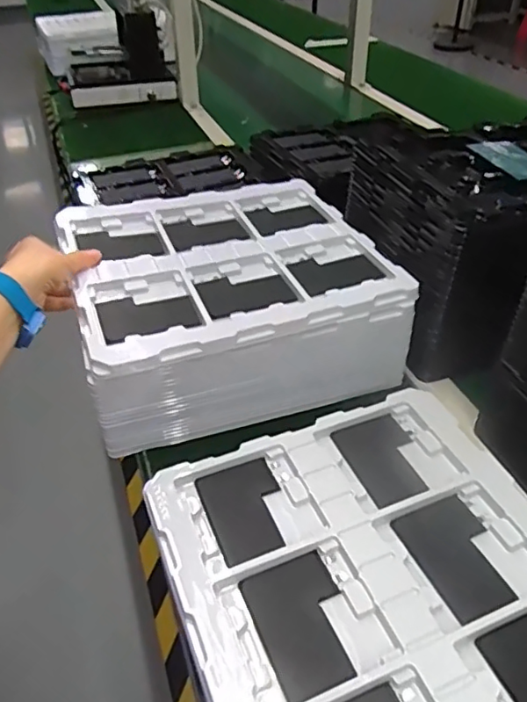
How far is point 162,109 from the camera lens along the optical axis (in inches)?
54.89

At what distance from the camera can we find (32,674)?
112.7cm

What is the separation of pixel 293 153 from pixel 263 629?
2.239 feet

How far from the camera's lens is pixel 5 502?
4.084 feet

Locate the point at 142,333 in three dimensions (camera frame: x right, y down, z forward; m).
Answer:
(-0.107, -0.015, 0.499)

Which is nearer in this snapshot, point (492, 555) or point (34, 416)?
point (492, 555)

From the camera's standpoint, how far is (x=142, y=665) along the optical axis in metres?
1.13

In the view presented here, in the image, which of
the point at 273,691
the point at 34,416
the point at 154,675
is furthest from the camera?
the point at 34,416

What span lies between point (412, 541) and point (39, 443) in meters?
1.08

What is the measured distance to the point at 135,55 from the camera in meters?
1.33

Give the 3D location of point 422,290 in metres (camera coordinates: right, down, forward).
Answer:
(0.157, -0.060, 0.564)

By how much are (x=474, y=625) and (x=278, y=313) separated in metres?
0.30

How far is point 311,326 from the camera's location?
53.0 cm

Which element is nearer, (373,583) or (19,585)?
(373,583)

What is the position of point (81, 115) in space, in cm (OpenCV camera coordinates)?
(-41.2, -53.2, 128.1)

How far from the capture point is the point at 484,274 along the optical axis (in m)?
0.56

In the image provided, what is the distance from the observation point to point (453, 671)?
1.152ft

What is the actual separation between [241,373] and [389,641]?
0.856 ft

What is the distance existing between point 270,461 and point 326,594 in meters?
0.13

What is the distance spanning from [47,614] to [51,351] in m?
0.56

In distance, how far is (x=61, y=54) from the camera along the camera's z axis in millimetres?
1554

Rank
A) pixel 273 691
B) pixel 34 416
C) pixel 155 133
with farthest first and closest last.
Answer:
pixel 155 133
pixel 34 416
pixel 273 691
